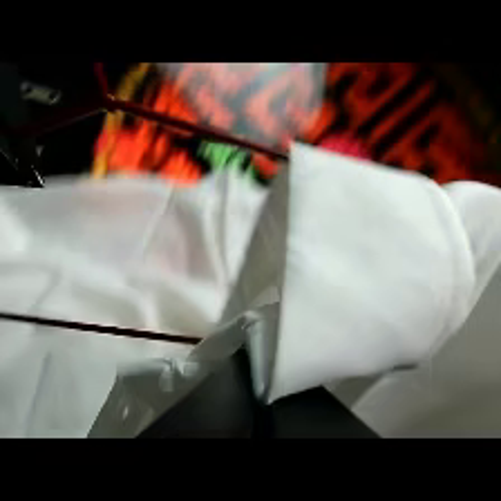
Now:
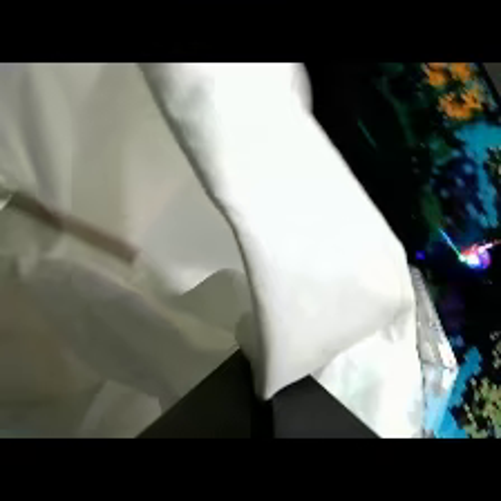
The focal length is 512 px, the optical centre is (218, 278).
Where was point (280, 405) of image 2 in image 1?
on the gripper
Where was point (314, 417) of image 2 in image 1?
on the gripper
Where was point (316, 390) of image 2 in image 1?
on the gripper
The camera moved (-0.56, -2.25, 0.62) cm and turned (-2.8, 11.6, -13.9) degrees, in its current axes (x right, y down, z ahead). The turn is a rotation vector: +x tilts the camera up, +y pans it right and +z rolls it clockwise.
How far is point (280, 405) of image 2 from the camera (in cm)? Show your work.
In image 1: it moves with the camera, so can't triangulate
Depth ≈ 11.9 cm
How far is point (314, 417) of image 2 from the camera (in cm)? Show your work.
In image 1: it moves with the camera, so can't triangulate
Depth ≈ 11.1 cm
